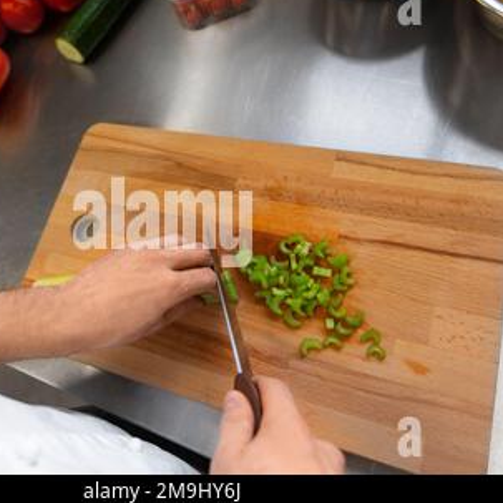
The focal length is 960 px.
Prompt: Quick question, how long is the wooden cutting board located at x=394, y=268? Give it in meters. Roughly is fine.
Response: 0.41 m

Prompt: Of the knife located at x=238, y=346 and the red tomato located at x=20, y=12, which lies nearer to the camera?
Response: the knife

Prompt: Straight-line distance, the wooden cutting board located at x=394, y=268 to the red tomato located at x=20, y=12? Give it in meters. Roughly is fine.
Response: 0.53 m

